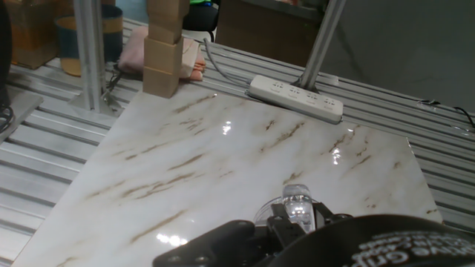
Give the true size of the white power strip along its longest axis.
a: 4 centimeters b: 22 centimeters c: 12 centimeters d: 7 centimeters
b
